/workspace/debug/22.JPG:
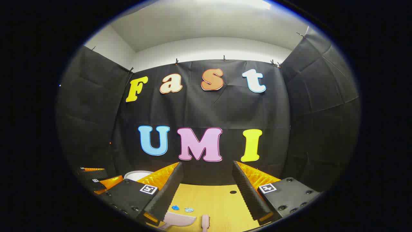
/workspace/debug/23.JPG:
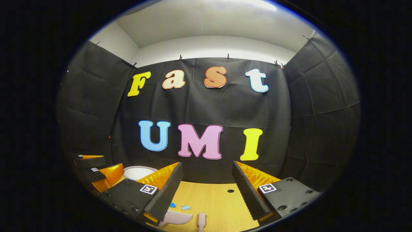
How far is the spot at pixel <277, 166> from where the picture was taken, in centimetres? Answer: 79.5 cm
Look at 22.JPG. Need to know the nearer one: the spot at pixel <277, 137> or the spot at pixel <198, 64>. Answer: The spot at pixel <277, 137>
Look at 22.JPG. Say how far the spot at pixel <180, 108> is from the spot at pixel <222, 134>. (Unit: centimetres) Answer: 47.6 cm
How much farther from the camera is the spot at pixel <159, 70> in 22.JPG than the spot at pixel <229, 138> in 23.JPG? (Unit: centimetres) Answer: 19.3 cm
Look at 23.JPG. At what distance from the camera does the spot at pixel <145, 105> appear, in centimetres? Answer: 93.5 cm
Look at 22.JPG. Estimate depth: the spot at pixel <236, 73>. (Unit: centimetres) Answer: 98.0 cm
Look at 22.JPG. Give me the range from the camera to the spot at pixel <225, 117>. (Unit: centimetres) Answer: 90.2 cm
